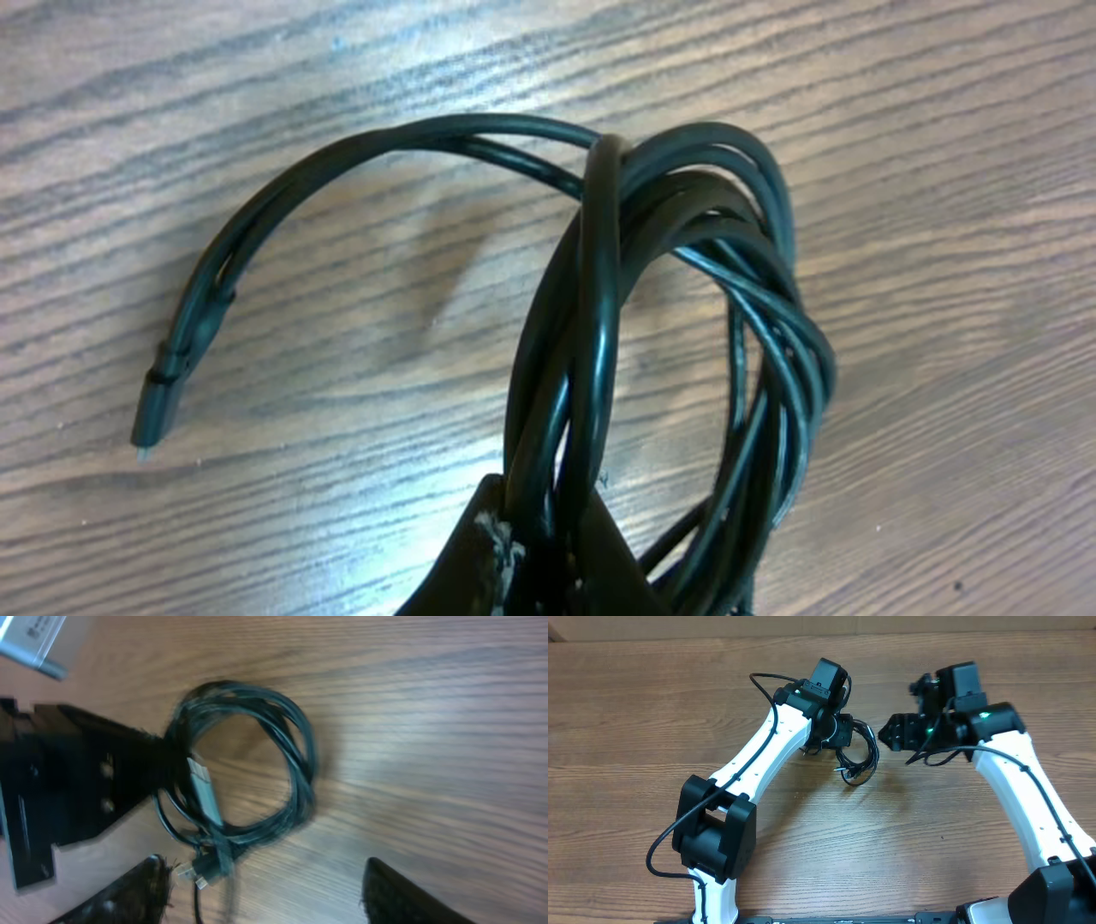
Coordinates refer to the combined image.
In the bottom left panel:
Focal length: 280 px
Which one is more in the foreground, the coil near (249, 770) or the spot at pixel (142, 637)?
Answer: coil near (249, 770)
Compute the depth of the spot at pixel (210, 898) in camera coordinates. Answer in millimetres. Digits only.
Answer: 324
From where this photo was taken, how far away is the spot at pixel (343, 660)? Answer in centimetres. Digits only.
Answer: 25.5
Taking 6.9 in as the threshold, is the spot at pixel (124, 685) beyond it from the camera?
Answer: Yes
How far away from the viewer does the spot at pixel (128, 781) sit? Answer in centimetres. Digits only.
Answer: 16.3
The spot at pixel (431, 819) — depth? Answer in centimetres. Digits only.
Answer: 22.9
